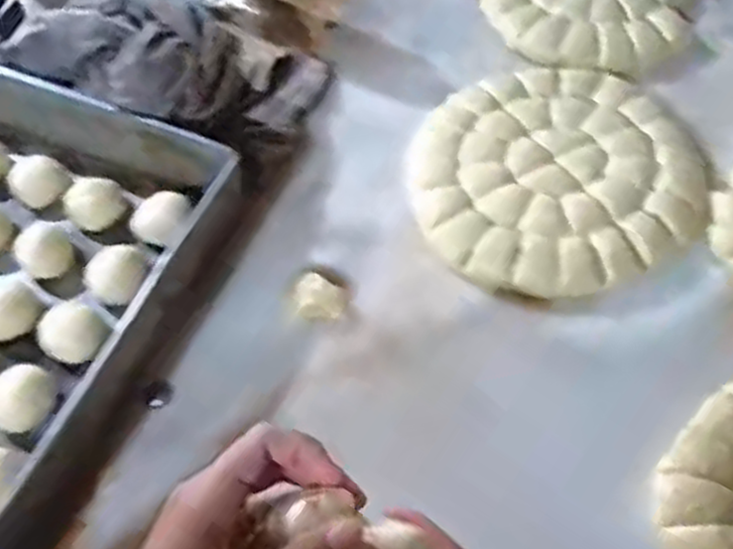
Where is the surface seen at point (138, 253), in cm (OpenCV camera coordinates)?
(-19.2, -1.7, 68.0)

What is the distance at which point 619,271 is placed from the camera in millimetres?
674

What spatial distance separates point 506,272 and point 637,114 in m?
0.231

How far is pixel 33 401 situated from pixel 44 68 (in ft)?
0.967

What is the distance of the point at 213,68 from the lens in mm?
715

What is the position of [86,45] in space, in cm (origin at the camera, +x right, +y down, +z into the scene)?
(-24.1, -19.7, 70.5)

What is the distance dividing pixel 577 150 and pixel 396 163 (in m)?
0.170

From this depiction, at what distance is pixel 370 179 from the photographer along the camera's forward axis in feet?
2.384

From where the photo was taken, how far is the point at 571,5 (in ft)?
2.820

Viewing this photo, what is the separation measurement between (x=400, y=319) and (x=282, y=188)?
0.174m

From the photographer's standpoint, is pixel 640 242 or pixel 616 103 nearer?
pixel 640 242

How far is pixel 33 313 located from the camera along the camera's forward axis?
2.145 feet

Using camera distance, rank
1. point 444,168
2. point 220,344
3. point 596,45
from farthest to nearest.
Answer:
point 596,45 → point 444,168 → point 220,344

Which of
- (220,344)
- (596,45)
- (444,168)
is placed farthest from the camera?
(596,45)

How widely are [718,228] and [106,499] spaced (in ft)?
1.832

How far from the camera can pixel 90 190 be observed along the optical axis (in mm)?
706

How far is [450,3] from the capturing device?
2.864 feet

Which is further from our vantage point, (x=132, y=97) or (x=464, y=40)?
(x=464, y=40)

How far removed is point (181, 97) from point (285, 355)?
0.241 meters

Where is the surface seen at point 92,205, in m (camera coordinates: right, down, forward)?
(-0.239, -0.059, 0.709)

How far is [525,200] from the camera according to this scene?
27.50 inches

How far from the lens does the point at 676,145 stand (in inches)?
29.25
